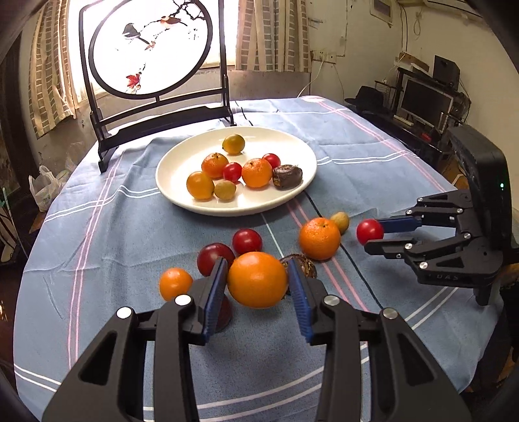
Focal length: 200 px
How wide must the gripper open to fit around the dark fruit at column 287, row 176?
4.2 centimetres
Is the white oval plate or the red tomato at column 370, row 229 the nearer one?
the red tomato
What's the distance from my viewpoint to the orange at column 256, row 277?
10.8 centimetres
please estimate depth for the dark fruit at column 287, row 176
26.7 centimetres
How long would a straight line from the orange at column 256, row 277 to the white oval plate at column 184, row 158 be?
30.0 centimetres
